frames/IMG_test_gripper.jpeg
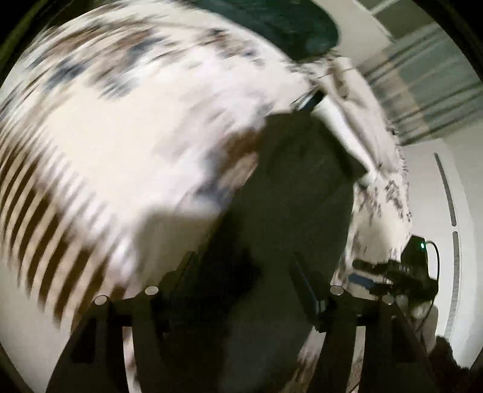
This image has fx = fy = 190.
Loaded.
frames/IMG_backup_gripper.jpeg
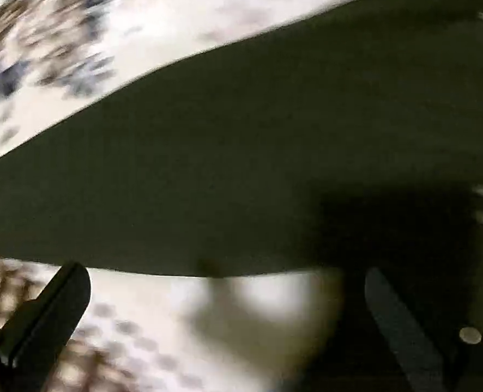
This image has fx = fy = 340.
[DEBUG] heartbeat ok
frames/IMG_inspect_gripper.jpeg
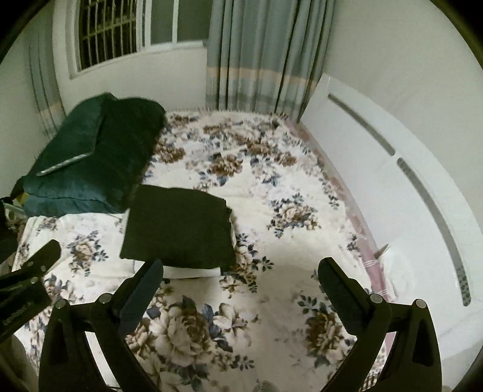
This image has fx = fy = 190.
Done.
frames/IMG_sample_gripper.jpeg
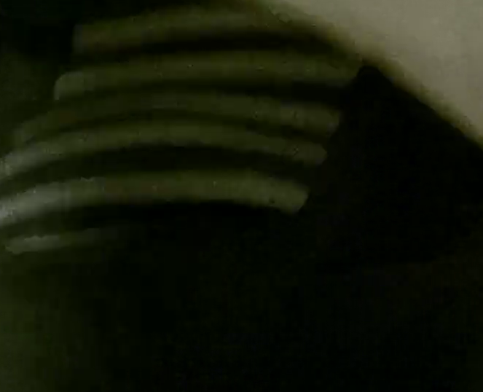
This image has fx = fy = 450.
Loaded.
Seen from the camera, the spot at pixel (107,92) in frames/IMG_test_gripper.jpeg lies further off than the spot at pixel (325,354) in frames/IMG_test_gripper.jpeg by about 5.5in.
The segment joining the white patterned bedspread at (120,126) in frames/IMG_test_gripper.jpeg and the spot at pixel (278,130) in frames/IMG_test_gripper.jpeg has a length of 10.0in.
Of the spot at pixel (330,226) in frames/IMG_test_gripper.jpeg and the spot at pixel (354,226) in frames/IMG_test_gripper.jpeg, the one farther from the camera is the spot at pixel (354,226) in frames/IMG_test_gripper.jpeg.
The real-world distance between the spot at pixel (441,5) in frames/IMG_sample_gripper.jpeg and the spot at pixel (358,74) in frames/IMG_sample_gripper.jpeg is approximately 1.8in.
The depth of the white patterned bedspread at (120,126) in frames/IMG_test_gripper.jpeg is 7.3in.
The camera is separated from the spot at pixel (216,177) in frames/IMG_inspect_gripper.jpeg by 30.9in.
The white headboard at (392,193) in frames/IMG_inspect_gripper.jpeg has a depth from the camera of 23.6in.
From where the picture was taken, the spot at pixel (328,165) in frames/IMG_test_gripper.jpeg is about 13.3in away.
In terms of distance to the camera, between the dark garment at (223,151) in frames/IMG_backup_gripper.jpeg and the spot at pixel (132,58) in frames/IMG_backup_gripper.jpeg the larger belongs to the spot at pixel (132,58) in frames/IMG_backup_gripper.jpeg.
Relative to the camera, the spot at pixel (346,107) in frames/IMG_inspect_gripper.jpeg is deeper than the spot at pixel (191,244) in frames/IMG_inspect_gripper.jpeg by 15.6in.
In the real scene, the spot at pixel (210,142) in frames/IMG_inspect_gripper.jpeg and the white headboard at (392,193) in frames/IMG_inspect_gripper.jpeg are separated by 36.7in, point to point.
